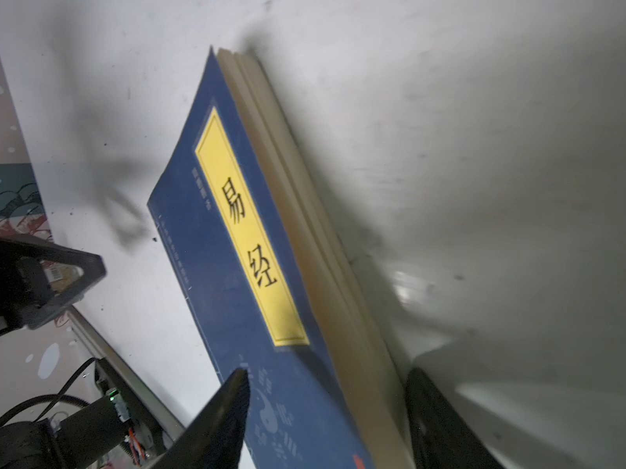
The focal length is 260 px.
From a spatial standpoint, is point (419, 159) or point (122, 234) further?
point (122, 234)

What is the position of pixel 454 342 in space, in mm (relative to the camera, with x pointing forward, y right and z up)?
(84, 46, -33)

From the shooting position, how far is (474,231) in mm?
72

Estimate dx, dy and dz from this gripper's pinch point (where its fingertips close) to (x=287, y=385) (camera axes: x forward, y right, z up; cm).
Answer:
(1.9, -1.5, -1.1)

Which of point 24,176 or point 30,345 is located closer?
point 24,176

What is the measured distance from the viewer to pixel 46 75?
288 mm

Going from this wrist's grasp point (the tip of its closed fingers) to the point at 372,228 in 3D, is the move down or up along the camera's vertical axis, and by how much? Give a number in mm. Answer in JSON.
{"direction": "up", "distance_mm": 51}

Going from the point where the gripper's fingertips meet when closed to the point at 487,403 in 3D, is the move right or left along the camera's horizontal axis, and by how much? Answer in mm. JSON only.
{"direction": "right", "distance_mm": 51}

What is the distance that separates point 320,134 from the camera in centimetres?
9.3

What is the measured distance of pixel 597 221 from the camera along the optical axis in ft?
0.183

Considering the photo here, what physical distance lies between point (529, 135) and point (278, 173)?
70 mm

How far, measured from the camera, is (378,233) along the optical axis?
9.0 centimetres

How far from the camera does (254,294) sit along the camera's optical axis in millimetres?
116

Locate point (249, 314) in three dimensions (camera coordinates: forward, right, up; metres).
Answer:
(0.123, -0.028, -0.034)

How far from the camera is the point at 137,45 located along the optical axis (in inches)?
6.09

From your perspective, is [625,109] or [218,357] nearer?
[625,109]

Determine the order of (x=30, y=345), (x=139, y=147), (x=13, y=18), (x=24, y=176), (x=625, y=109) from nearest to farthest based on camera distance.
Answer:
(x=625, y=109) < (x=139, y=147) < (x=13, y=18) < (x=24, y=176) < (x=30, y=345)

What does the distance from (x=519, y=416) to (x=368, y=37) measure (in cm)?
11.4

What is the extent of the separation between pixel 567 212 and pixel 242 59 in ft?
0.358

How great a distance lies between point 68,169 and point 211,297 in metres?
0.305

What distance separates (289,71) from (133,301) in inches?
11.20

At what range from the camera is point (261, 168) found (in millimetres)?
90

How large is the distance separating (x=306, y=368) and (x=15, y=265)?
0.231 m

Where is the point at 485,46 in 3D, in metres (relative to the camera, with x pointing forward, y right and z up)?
(0.060, 0.041, 0.042)

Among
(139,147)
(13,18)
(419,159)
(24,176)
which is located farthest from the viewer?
(24,176)

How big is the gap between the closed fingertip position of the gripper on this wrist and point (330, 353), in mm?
13

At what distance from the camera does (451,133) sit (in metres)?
0.069
